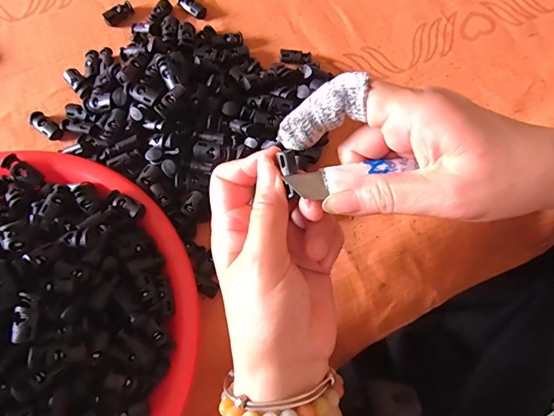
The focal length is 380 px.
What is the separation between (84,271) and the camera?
24.2cm

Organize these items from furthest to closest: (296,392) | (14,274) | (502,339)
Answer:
(502,339), (14,274), (296,392)

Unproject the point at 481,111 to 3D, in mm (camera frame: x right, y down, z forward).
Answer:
(95, -44, 175)

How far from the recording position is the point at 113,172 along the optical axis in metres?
0.288

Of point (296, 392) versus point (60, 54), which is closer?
point (296, 392)

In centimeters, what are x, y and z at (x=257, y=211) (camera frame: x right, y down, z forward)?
(-1.0, 0.2, 20.4)

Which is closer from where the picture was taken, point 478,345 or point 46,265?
point 46,265

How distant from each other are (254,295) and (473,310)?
275 mm

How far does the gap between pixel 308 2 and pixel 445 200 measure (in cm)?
27.5

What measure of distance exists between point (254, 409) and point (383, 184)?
13.2 centimetres

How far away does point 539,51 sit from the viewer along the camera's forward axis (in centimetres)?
34.8

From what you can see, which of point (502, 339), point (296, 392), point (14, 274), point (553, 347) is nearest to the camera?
point (296, 392)

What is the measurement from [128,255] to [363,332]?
0.182 meters

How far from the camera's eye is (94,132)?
1.044 feet

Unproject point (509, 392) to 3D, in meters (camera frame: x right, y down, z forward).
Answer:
(0.187, 0.148, 0.297)

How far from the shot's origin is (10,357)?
211 mm

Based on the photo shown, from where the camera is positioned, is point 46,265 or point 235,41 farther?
point 235,41

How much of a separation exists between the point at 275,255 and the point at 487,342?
0.259 m

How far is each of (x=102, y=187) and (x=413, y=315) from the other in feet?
0.853

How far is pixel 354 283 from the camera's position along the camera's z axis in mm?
284

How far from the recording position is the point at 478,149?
0.168 meters

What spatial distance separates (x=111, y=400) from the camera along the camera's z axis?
23.9 cm

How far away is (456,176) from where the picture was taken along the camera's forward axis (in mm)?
169
